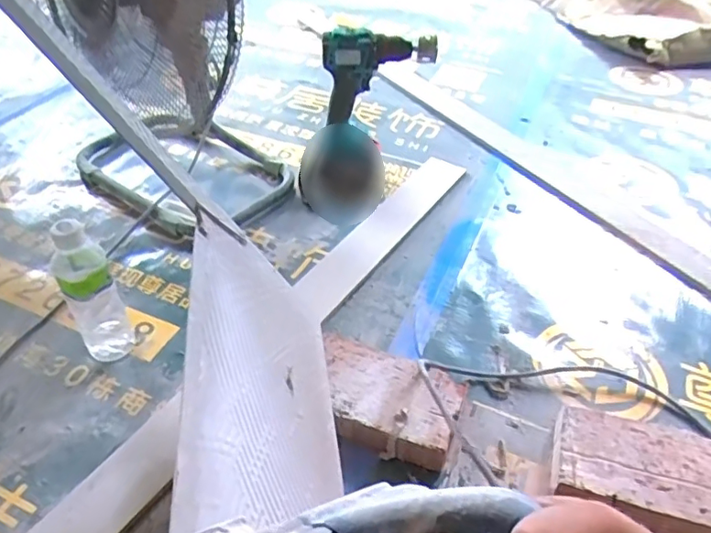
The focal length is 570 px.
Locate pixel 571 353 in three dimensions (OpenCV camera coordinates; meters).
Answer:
(0.289, 0.117, 0.760)

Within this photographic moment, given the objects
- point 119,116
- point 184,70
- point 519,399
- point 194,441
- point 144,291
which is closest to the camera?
point 194,441

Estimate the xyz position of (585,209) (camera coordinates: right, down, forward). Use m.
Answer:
(0.404, -0.101, 0.995)

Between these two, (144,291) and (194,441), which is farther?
(144,291)

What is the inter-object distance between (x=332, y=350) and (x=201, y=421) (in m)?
0.308

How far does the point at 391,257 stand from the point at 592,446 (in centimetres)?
40.4

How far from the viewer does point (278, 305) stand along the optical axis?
0.628m

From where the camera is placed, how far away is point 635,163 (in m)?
1.156

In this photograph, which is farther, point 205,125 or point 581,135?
point 581,135

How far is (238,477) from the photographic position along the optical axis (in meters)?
0.408

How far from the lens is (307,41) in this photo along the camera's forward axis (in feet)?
4.682

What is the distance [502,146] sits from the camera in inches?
46.89

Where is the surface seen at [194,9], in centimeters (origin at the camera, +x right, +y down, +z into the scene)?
(-23.7, -37.9, 83.5)

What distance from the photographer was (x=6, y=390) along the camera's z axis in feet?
2.271

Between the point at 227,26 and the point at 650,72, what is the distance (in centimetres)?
121.1

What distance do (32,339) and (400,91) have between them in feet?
2.896

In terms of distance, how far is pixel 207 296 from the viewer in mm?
483

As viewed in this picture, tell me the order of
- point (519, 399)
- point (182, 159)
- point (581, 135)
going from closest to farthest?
point (519, 399)
point (182, 159)
point (581, 135)

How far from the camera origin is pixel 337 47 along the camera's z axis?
0.838 meters

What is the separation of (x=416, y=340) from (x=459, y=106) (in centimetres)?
67.7

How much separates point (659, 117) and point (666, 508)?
102.2 centimetres

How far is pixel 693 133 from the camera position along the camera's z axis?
126.8cm

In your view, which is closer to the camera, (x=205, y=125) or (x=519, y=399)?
(x=519, y=399)
